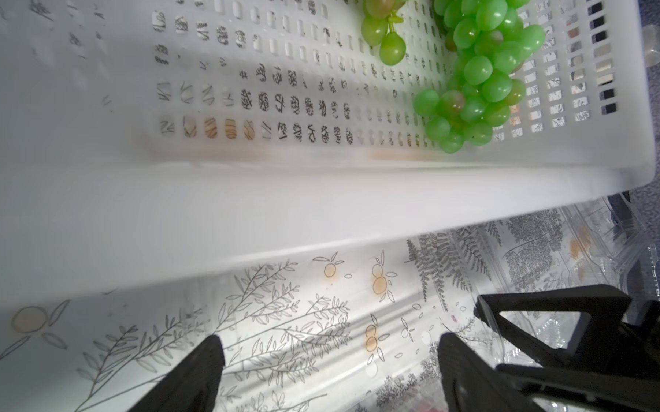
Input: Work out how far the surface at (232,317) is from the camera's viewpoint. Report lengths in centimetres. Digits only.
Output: 12.9
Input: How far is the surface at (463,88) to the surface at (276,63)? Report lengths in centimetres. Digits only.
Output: 14.8
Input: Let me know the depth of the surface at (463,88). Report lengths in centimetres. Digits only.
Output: 19.9
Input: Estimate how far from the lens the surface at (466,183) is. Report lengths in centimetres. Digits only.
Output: 6.2
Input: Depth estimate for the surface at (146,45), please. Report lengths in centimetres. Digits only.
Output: 11.5
